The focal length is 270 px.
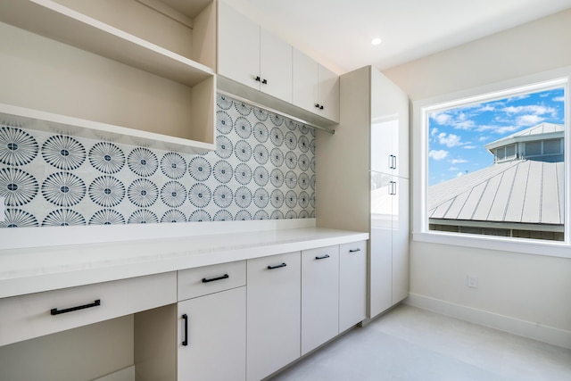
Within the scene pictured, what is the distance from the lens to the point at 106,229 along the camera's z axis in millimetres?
1520

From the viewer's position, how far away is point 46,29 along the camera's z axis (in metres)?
1.32

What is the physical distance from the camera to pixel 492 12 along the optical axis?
2289mm

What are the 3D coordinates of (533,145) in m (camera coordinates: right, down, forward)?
(2.27, -0.41, 2.51)

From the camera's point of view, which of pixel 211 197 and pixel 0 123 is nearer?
pixel 0 123

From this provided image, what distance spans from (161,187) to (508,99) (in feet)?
10.5

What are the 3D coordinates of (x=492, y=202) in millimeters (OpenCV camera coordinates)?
(2054, 115, 2709)

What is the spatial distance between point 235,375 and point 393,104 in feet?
8.72

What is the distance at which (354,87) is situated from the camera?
2.60 metres

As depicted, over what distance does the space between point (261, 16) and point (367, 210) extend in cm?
192

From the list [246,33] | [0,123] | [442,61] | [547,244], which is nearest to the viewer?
[0,123]

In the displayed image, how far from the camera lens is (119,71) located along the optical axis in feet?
5.27

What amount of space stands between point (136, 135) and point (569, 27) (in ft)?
11.1

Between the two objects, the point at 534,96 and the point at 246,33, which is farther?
the point at 534,96

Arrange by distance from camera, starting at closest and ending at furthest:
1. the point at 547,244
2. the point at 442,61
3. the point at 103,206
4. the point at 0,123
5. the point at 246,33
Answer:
the point at 0,123, the point at 103,206, the point at 246,33, the point at 547,244, the point at 442,61

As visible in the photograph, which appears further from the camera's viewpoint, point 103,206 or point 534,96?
point 534,96

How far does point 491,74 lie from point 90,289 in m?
3.47

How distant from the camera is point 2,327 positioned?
865mm

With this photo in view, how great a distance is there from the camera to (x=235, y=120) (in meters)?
2.20

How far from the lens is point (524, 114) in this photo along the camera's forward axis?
8.43 ft

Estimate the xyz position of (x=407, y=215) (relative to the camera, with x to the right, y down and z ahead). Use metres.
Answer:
(1.35, 0.28, 3.03)

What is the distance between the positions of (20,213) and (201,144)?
92 centimetres

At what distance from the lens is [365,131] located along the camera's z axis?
2504 millimetres
